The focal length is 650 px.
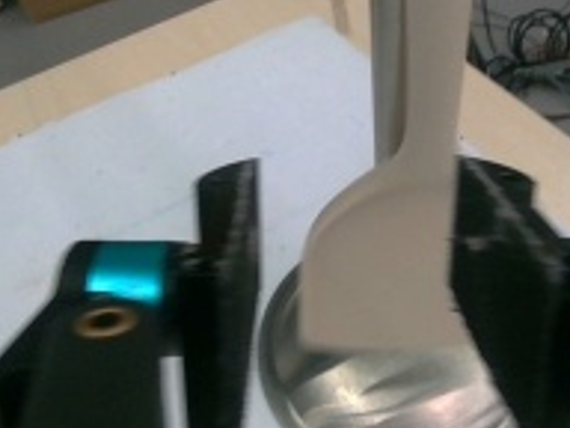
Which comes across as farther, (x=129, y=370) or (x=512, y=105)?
(x=512, y=105)

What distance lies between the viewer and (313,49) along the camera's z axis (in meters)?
0.52

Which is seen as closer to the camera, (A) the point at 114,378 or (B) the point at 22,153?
(A) the point at 114,378

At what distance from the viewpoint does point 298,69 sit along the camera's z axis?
50.3 centimetres

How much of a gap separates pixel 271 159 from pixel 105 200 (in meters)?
0.12

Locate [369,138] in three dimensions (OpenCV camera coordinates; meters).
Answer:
(0.059, -0.053, 0.446)

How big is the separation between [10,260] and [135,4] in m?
1.57

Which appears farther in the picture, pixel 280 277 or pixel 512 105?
pixel 512 105

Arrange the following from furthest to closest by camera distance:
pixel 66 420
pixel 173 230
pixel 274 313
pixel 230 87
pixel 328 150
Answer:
pixel 230 87
pixel 328 150
pixel 173 230
pixel 274 313
pixel 66 420

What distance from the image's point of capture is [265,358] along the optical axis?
345 mm

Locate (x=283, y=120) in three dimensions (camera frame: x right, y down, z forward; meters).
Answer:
(-0.001, -0.068, 0.468)

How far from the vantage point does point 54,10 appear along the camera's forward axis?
1.83m

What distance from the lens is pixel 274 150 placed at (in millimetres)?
450

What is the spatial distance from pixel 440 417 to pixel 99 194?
0.26m

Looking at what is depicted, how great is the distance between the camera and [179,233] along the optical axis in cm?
40.9

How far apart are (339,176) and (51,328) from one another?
36.6cm

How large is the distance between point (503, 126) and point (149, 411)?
43.4 cm

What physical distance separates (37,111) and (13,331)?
218 mm

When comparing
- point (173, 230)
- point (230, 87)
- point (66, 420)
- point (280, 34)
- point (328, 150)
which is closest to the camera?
point (66, 420)

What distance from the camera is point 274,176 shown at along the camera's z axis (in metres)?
0.43

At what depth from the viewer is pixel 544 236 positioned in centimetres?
8.3

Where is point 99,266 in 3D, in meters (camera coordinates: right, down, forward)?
(-0.023, 0.006, 0.081)

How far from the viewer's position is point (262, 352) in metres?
0.35
